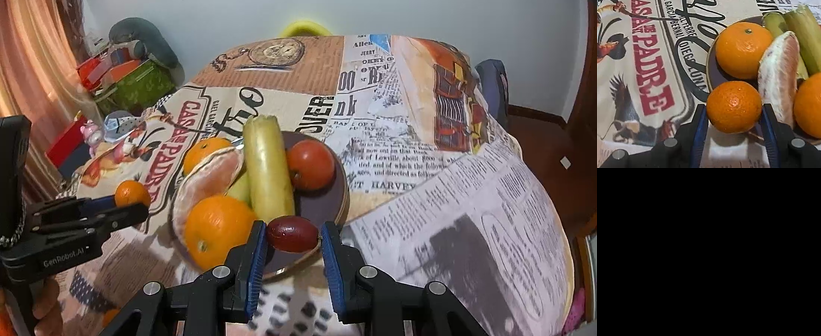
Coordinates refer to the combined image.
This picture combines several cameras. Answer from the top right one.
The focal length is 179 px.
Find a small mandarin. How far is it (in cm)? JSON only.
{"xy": [734, 106], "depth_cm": 10.4}
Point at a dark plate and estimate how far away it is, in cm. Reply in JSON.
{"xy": [716, 75], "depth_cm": 19.7}
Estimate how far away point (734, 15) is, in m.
0.311
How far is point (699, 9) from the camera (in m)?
0.311
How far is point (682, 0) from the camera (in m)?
0.315
